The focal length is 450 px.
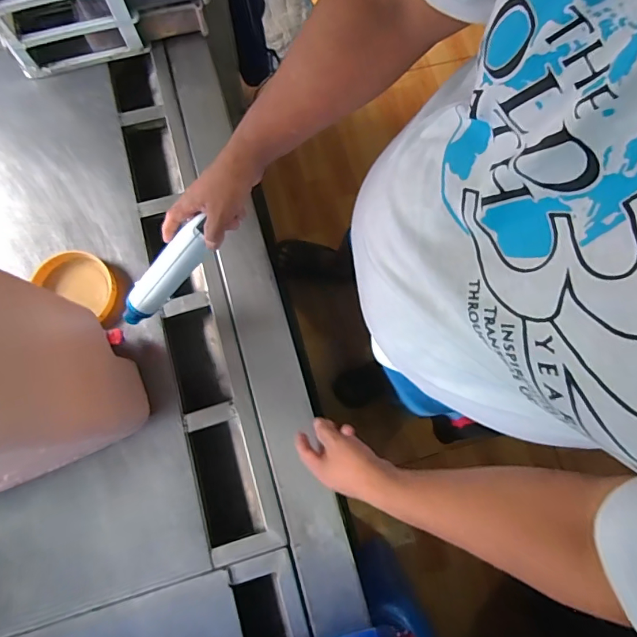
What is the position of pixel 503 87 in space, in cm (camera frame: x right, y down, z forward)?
(9.5, -11.9, 22.3)

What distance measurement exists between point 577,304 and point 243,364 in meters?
0.525

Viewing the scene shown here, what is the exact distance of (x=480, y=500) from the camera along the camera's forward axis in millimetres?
400

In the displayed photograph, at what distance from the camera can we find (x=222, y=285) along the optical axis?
2.238 ft

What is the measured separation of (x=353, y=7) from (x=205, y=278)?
0.440 metres

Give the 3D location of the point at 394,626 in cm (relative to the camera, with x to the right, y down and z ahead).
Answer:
(13.0, 52.3, 79.2)

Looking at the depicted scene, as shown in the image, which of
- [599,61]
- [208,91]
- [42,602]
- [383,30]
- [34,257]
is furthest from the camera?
[208,91]

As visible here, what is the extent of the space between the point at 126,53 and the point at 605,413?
34.52 inches

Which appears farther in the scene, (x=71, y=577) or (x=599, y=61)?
(x=71, y=577)

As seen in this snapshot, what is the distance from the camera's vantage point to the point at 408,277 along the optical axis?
1.093 ft

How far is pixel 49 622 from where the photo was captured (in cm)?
59.9

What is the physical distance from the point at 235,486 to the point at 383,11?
64.5 centimetres

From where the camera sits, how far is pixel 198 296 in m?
0.684

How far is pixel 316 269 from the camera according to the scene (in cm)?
125.8

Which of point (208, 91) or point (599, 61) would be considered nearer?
point (599, 61)

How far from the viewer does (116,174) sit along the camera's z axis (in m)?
0.719

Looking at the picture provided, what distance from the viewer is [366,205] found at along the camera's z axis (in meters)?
0.386

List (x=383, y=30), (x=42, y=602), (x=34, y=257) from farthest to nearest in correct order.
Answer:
(x=34, y=257), (x=42, y=602), (x=383, y=30)

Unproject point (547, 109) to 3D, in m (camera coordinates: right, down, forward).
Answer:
(0.109, -0.100, 0.208)

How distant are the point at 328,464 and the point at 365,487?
0.058 metres

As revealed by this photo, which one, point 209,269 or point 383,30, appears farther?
point 209,269

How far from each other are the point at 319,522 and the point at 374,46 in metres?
0.576

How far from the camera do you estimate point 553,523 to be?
345 millimetres
